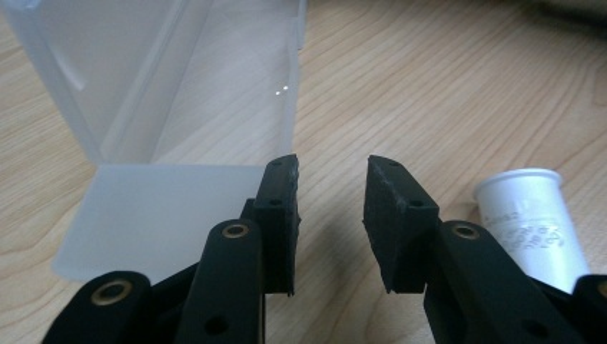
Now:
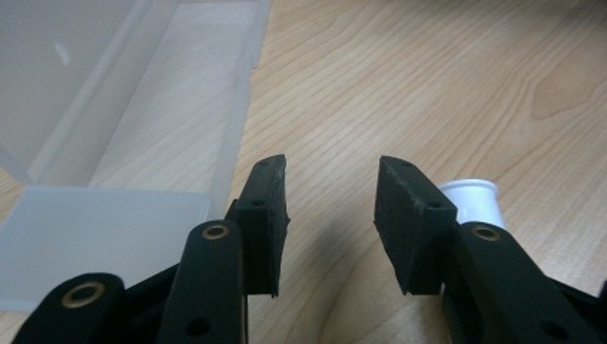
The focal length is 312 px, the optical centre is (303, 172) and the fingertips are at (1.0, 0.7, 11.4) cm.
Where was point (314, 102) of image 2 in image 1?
[353, 90]
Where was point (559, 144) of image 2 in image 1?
out of view
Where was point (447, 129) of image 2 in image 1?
[496, 117]
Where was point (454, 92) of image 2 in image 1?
[503, 78]
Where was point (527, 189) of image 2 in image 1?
[589, 181]
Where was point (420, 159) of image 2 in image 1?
[467, 149]
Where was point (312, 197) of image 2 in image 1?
[355, 186]
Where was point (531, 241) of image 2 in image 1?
[596, 237]
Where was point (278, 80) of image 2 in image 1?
[316, 68]
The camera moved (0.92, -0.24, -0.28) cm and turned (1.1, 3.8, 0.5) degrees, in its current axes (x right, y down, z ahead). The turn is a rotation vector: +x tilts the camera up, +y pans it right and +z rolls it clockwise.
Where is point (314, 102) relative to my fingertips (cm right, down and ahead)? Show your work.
In image 1: (353, 90)
Lens distortion: small
Corrected for the turn = (353, 90) rotated by (-1.1, -3.8, -0.5) degrees = (331, 97)
Parallax in x = 331 − 314 = 17 px
Pixels from centre = 331 − 303 = 28 px
Depth = (focal length × move right − pixels from centre × move ahead) ÷ parallax = (312 × 0.92 − 28 × (-0.28)) ÷ 17 = (287.04 − (-7.84)) ÷ 17 = 294.88 ÷ 17 = 17.3 cm
Right of the camera = (x − centre x) × depth ÷ focal length = (314 − 303) × 17.3 ÷ 312 = 0.6 cm
Down from the camera = (y − centre y) × depth ÷ focal length = (102 − 172) × 17.3 ÷ 312 = -3.9 cm
From the fingertips = (right, down, depth) − fingertips = (0.6, -3.9, 17.3) − (1.0, 0.7, 11.4) = (-0.4, -4.6, 5.9) cm
Between the fingers? no
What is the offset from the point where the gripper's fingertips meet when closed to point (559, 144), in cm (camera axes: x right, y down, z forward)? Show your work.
In image 1: out of view, so can't triangulate
Depth by eye ≈ 14.4 cm
Right of the camera = (x − centre x) × depth ÷ focal length = (559 − 303) × 14.4 ÷ 312 = 11.8 cm
Down from the camera = (y − centre y) × depth ÷ focal length = (144 − 172) × 14.4 ÷ 312 = -1.3 cm
From the fingertips = (right, down, depth) − fingertips = (11.8, -1.3, 14.4) − (1.0, 0.7, 11.4) = (10.8, -2.0, 3.0) cm
Between the fingers? no
